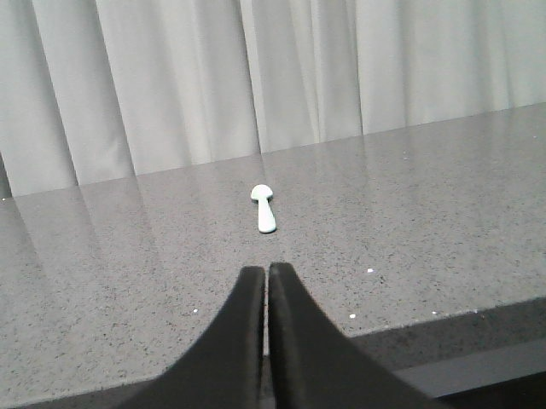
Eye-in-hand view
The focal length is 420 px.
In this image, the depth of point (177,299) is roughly 394mm.
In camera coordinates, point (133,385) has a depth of 299mm.
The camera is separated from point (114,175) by 904mm.
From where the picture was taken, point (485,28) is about 910mm away.
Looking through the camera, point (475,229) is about 431mm away.
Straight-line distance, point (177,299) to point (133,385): 101mm.
